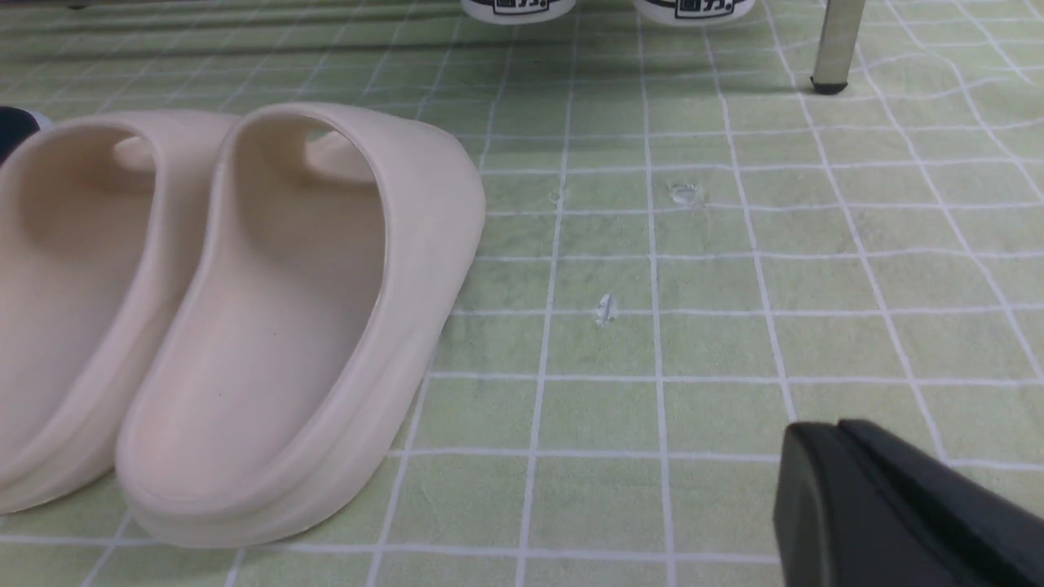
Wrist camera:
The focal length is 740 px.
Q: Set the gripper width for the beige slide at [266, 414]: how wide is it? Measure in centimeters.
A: 10.3 cm
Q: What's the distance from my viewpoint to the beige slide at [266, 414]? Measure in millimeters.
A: 286 mm
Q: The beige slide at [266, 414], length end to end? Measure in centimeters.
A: 19.4 cm
